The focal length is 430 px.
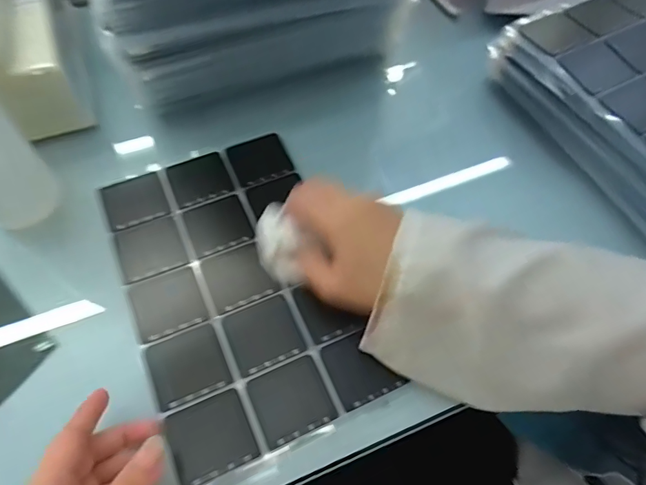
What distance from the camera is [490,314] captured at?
28.0cm

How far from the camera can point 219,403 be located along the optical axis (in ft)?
0.984

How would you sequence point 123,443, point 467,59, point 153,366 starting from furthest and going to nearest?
point 467,59, point 153,366, point 123,443

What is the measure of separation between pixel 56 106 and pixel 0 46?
0.057 meters

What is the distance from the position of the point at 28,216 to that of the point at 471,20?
530mm

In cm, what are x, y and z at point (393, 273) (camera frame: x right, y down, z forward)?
(4.6, 2.0, 28.2)

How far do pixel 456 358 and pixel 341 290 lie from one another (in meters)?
0.092

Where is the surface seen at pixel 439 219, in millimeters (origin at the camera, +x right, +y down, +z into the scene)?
(84, -16, 313)

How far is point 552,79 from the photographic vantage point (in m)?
0.403

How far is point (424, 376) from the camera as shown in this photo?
1.004 ft

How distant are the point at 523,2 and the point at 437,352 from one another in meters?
0.487

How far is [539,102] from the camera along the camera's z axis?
422mm

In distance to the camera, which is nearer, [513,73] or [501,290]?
[501,290]

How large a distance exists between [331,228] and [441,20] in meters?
0.423

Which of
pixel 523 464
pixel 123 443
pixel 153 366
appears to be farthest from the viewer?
pixel 523 464

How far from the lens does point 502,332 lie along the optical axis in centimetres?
28.2

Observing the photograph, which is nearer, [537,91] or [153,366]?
[153,366]

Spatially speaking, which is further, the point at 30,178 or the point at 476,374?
the point at 30,178

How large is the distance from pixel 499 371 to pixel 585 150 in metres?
0.230

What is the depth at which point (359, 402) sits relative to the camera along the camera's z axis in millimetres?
308

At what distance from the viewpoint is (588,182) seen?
0.406 m

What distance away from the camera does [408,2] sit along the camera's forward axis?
1.406 feet

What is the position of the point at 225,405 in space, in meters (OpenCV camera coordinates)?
(-0.069, 0.116, 0.300)
